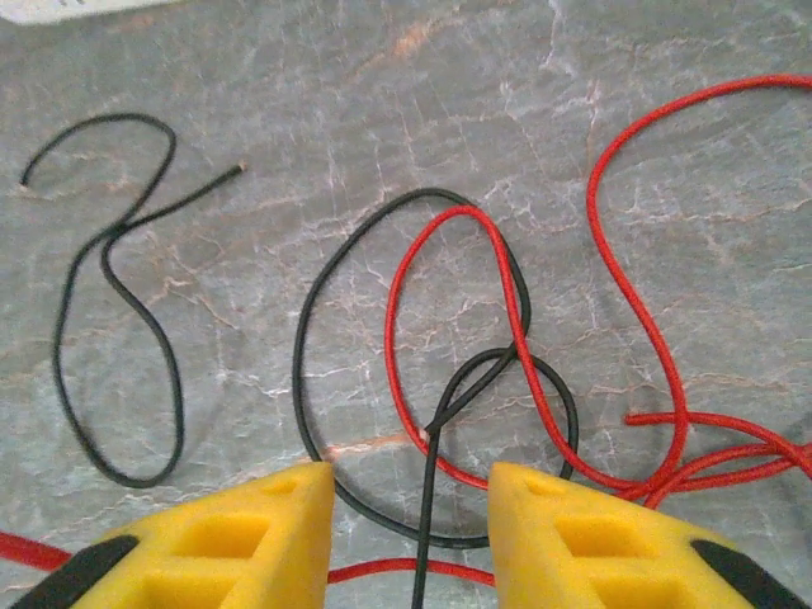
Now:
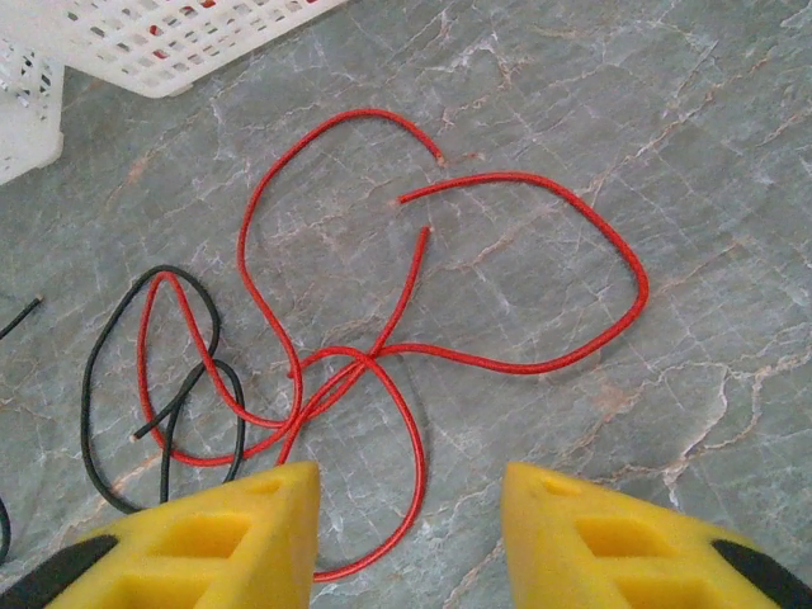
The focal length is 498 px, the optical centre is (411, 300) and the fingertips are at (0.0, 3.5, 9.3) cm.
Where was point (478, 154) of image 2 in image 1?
out of view
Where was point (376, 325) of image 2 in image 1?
[777, 396]
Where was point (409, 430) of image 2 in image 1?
out of view
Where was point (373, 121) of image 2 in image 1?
out of view
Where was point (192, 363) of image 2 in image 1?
[466, 338]
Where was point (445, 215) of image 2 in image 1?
out of view
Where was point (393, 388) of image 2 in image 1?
out of view
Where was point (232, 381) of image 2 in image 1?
[560, 391]
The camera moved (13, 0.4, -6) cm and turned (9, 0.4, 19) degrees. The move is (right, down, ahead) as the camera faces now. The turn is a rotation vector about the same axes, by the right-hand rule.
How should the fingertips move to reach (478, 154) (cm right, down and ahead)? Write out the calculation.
Match in image 1: out of view, so can't triangulate
Depth by eye ≈ 21.0 cm
Right of the camera = (x - centre x) · depth / focal length = (478 - 411) · 21.0 / 498 = 2.8 cm
Down from the camera = (y - centre y) · depth / focal length = (154 - 300) · 21.0 / 498 = -6.2 cm
From the fingertips = (right, down, depth) - fingertips = (2.8, -6.2, 21.0) - (0.0, 3.5, 9.3) = (2.8, -9.7, 11.7) cm
Between the fingers? no
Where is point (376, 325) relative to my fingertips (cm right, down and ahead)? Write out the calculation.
Match in image 1: (777, 396)
Lens distortion: small
Without the rotation = (777, 396) rotated by (-9, -0.4, -19) degrees = (805, 349)
Parallax in x = 805 - 376 = 429 px
Pixels from centre = 805 - 411 = 394 px
Depth = (focal length · move right - pixels from centre · move ahead) / parallax = (498 · 13 - 394 · (-6)) / 429 = (6474 - (-2364)) / 429 = 8838 / 429 = 20.6 cm
Right of the camera = (x - centre x) · depth / focal length = (376 - 411) · 20.6 / 498 = -1.4 cm
Down from the camera = (y - centre y) · depth / focal length = (325 - 300) · 20.6 / 498 = 1.0 cm
From the fingertips = (right, down, depth) - fingertips = (-1.4, 1.0, 20.6) - (0.0, 3.5, 9.3) = (-1.4, -2.5, 11.3) cm
Between the fingers? no
